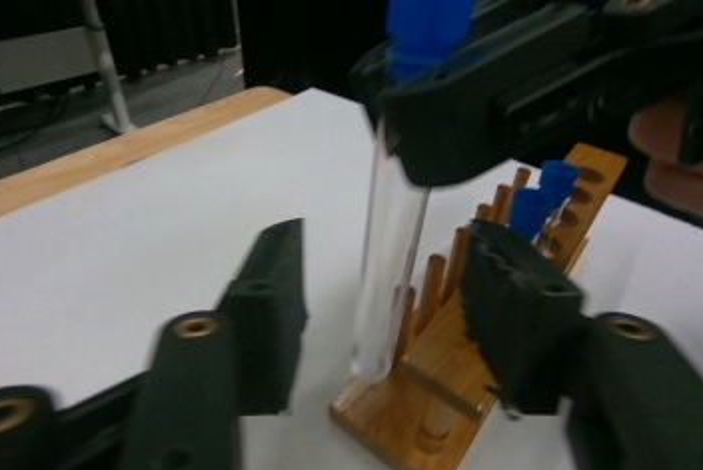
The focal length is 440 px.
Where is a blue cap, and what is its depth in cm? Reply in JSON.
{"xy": [428, 49], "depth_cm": 8.4}
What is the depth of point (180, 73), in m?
2.248
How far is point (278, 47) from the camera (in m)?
1.365
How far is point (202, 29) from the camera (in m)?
2.288
